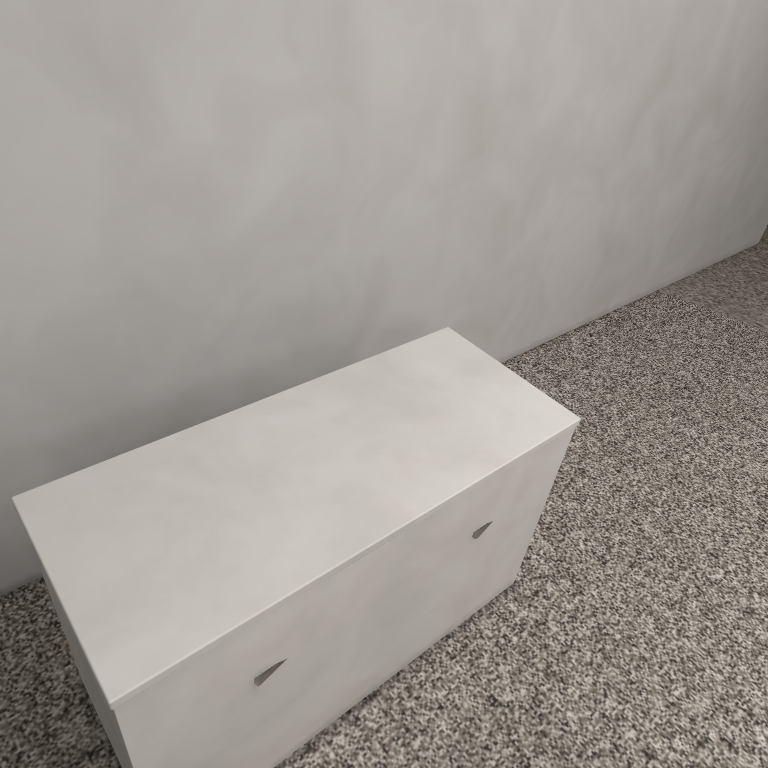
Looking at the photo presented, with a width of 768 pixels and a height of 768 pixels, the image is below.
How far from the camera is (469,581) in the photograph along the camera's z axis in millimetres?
1977

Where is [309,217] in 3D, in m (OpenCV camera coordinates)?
(-0.242, -0.541, 2.043)

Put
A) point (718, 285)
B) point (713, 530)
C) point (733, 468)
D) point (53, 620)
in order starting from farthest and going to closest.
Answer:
point (718, 285)
point (733, 468)
point (713, 530)
point (53, 620)

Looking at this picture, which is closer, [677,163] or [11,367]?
[11,367]

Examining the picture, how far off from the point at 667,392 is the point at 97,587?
9.886ft

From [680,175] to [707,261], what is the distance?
1294 mm

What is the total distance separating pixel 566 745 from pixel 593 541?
829 mm

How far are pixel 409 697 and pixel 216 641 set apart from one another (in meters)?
0.983

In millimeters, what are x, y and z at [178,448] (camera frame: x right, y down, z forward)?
(-508, 159, 1554)

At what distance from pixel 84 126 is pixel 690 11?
2.674 metres

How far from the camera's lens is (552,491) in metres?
2.707

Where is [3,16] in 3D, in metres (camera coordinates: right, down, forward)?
(-0.767, -0.741, 1.268)

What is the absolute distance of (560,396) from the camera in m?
3.249

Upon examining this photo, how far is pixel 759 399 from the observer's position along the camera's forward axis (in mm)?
3423

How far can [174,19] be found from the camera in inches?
57.97

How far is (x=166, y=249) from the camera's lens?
1776mm

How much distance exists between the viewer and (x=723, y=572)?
2.461 m

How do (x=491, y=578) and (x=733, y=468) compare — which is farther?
(x=733, y=468)

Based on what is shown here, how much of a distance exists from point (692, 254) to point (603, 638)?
3169 mm

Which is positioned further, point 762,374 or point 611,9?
point 762,374

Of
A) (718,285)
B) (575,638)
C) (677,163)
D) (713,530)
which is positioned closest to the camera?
(575,638)

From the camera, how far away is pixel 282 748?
171.3 cm

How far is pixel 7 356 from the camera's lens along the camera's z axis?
1647 mm
